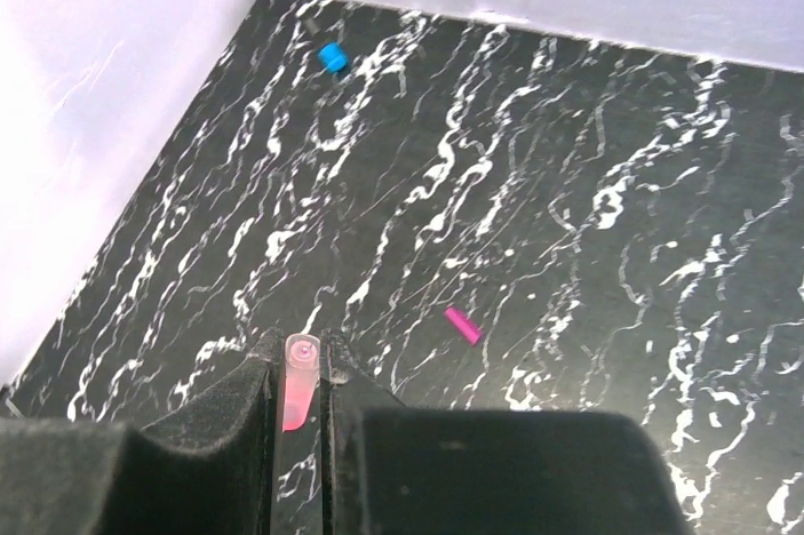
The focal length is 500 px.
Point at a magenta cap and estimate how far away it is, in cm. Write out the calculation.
Location: (462, 325)
Edge pixels: (448, 307), (477, 339)
Span in the image = √((477 − 448)² + (339 − 307)²) = 43 px
True span ≈ 4.1 cm
Distance from the camera = focal length × true span / span in the image = 500 × 4.1 / 43 = 47.7 cm
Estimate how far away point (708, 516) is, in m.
0.366
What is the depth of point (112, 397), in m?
0.603
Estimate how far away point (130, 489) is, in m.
0.041
